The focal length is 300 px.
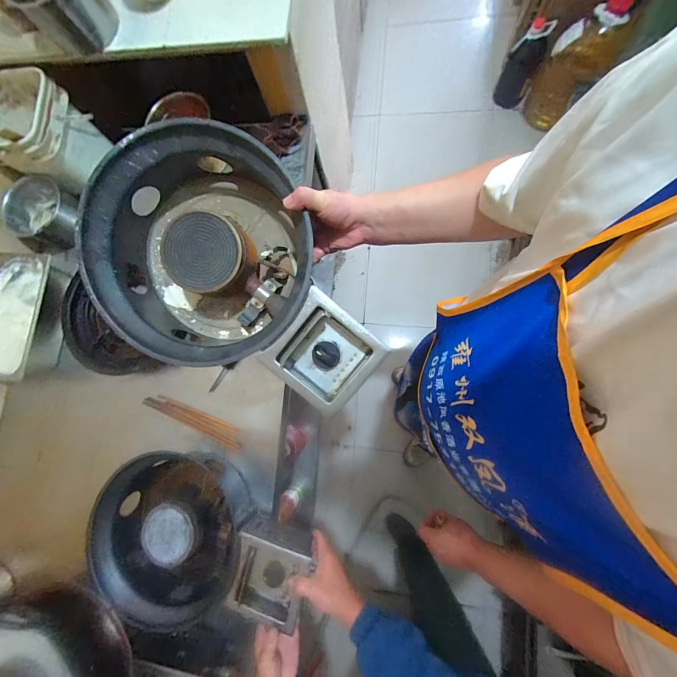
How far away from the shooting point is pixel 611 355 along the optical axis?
19.4cm

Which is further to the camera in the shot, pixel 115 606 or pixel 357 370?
pixel 115 606

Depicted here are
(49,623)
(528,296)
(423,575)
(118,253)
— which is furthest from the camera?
(423,575)

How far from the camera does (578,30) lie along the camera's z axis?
1149mm

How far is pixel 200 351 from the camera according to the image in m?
0.45

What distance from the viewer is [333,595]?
0.52m

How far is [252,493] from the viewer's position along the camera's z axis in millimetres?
696

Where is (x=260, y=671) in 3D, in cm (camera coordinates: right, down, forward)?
(-13.2, 56.8, 50.6)

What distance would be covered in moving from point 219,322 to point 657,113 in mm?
551

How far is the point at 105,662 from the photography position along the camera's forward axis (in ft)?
1.91

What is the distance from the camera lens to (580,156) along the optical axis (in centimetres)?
21.5

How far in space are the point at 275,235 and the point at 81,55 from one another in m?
0.64

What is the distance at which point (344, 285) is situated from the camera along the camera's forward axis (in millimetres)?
1396

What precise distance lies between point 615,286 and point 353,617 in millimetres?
611

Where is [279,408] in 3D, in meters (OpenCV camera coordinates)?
(-0.143, 0.170, 0.722)

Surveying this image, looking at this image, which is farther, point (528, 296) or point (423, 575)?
point (423, 575)

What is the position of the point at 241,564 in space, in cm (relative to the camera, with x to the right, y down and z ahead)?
(-18.5, 42.9, 56.5)

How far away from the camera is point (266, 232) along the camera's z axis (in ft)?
1.68

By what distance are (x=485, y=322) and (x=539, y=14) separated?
1.68 metres

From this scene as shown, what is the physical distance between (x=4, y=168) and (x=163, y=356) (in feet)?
2.67

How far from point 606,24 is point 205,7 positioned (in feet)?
4.78

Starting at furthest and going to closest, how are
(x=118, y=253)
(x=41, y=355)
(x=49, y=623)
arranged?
(x=41, y=355)
(x=49, y=623)
(x=118, y=253)

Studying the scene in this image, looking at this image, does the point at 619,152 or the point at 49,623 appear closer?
the point at 619,152
